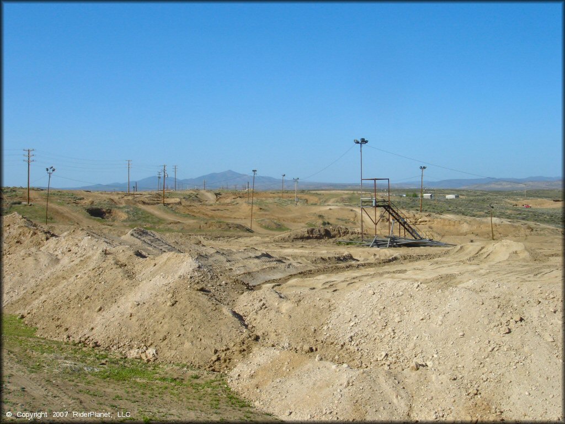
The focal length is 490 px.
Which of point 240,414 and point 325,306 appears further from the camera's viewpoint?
point 325,306

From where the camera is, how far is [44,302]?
63.3 feet

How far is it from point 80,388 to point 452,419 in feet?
28.4

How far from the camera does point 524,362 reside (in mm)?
11102

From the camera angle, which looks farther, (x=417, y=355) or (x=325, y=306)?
(x=325, y=306)

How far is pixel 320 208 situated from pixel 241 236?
904 inches

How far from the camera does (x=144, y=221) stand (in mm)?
49219

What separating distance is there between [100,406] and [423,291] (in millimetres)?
9141

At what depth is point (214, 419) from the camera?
1061 centimetres

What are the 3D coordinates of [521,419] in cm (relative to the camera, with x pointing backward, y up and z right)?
(-1012, -427, 493)

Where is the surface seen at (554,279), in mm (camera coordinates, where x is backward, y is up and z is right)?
(-15023, -2068, 8332)

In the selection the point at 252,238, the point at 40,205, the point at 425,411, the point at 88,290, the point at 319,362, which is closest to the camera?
the point at 425,411

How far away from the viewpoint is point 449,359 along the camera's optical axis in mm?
11883

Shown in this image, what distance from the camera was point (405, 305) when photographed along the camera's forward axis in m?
14.2

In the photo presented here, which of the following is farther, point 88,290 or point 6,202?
point 6,202

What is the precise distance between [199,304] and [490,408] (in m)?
9.07

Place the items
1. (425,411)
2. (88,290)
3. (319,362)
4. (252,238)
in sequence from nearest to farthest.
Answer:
(425,411) → (319,362) → (88,290) → (252,238)

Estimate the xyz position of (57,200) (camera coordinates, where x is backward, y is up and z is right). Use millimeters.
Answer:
(-56844, 1373, -26096)

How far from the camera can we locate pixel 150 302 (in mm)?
16578

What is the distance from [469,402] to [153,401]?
7.17 m

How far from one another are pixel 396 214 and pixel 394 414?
26.4 m

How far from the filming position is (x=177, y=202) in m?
66.2

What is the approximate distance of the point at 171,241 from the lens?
102 ft
